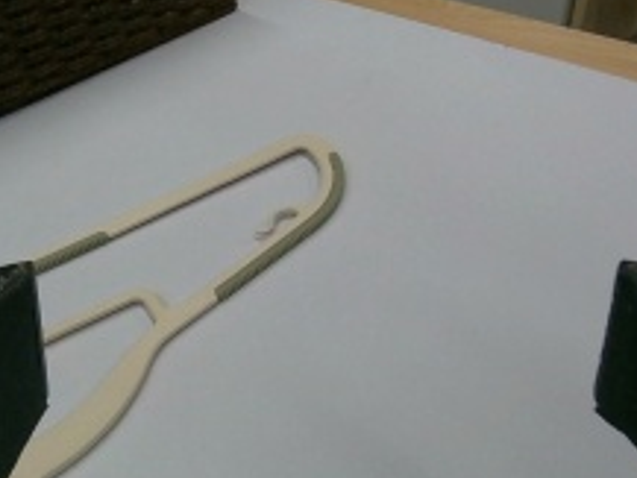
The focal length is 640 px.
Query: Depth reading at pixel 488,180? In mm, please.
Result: 344 mm
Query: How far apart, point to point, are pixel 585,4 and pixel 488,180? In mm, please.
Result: 1276 mm
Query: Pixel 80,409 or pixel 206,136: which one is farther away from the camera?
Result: pixel 206,136
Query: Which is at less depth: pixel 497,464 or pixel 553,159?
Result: pixel 497,464
